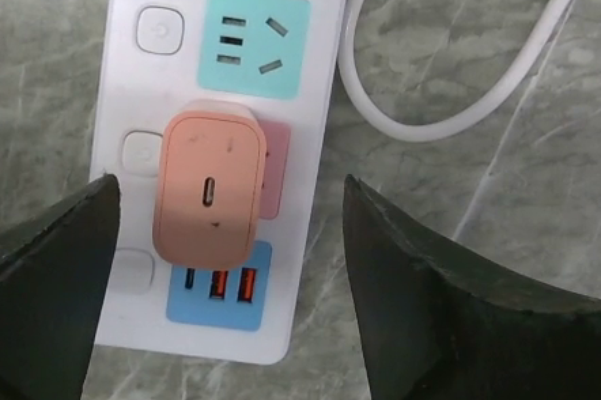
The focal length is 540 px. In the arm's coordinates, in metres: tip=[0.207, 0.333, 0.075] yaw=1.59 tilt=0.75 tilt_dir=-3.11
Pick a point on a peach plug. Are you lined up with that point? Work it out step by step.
Peach plug: at (207, 181)
Spot straight below the gripper: (227, 192)
Error right in the picture ≈ -0.005 m
Error up in the picture ≈ 0.005 m
Picture right, in the arm's axes = (cos(yaw), sin(yaw)) = (cos(1.59), sin(1.59)) = (-0.019, 1.000)
Picture up, in the arm's axes = (-sin(yaw), cos(yaw)) = (-1.000, -0.019)
Move = error right * picture right + error up * picture up = -0.005 * (-0.019, 1.000) + 0.005 * (-1.000, -0.019) = (-0.005, -0.005) m
New position = tip + move = (0.207, 0.333) + (-0.005, -0.005) = (0.202, 0.328) m
Distance to move = sqrt((-0.005)^2 + (-0.005)^2) = 0.007 m
Lined up (within 0.02 m)? 0.007 < 0.02, so yes
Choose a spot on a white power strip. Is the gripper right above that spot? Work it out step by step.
White power strip: at (337, 8)
Spot straight below the gripper: (227, 192)
Error right in the picture ≈ 0.035 m
Error up in the picture ≈ 0.053 m
Picture right, in the arm's axes = (cos(yaw), sin(yaw)) = (cos(1.59), sin(1.59)) = (-0.019, 1.000)
Picture up, in the arm's axes = (-sin(yaw), cos(yaw)) = (-1.000, -0.019)
Move = error right * picture right + error up * picture up = 0.035 * (-0.019, 1.000) + 0.053 * (-1.000, -0.019) = (-0.054, 0.034) m
New position = tip + move = (0.207, 0.333) + (-0.054, 0.034) = (0.153, 0.367) m
Distance to move = sqrt((-0.054)^2 + 0.034^2) = 0.064 m
Lined up (within 0.02 m)? 0.064 >= 0.02, so no
